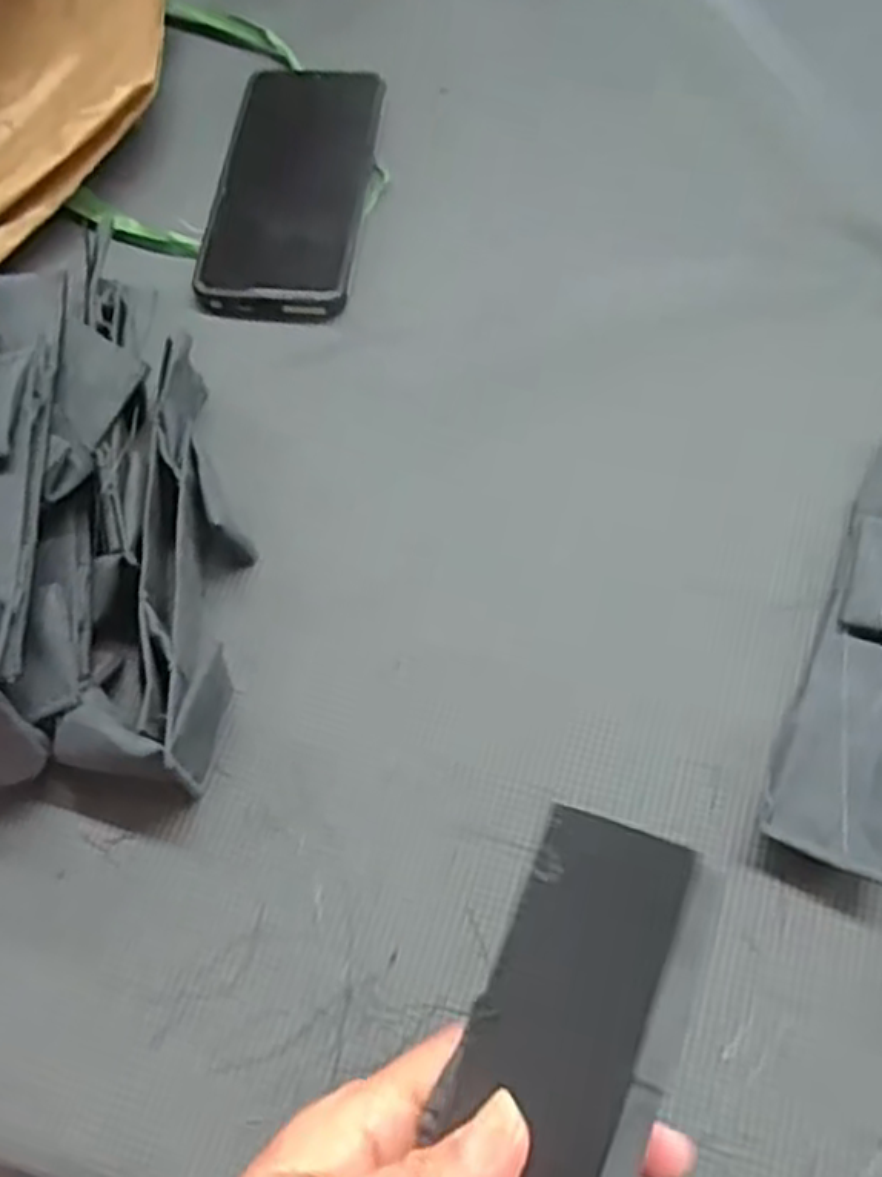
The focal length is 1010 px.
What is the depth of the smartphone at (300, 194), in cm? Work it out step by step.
Edge pixels: (318, 70), (263, 319)
True size across the view: about 13.3 cm
Apparent size = sqrt((318 - 263)^2 + (319 - 70)^2) = 255 px
Distance = focal length * true size / apparent size = 1010 * 13.3 / 255 = 52.7 cm
